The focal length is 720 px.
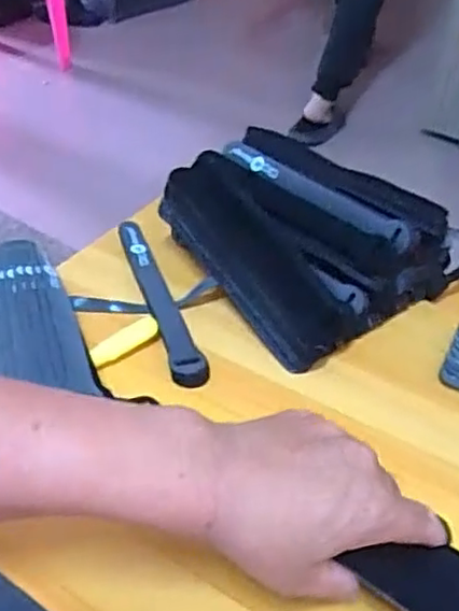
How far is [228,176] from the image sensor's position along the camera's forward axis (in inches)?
24.03

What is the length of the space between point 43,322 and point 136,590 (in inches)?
8.74

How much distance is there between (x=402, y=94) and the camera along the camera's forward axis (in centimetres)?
195.0

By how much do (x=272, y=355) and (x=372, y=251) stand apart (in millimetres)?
109

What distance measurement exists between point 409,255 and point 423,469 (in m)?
0.168

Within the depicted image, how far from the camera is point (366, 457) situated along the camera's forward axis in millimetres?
361

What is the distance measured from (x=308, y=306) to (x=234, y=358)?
7.0cm

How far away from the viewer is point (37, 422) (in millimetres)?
300

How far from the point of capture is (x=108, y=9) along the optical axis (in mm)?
2547

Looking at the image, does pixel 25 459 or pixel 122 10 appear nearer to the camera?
pixel 25 459

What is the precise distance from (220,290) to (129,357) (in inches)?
4.24

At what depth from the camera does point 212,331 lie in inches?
22.84

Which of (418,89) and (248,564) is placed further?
(418,89)

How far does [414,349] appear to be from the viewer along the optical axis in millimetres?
565

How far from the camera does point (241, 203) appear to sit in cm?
60.2

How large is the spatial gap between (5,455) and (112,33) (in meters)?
2.517

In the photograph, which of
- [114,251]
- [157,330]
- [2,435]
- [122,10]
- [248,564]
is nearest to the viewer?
[2,435]

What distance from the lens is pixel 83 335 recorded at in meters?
0.545

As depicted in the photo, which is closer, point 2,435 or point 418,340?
point 2,435

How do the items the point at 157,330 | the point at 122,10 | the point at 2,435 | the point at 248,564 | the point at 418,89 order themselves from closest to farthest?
1. the point at 2,435
2. the point at 248,564
3. the point at 157,330
4. the point at 418,89
5. the point at 122,10

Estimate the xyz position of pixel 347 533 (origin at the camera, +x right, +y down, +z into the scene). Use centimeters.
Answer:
(5.5, 10.7, 33.6)

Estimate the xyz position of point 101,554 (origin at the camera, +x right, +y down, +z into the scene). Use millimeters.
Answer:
(-75, 147, 412)

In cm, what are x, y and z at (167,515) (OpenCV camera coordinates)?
(-2.8, 9.4, 31.7)
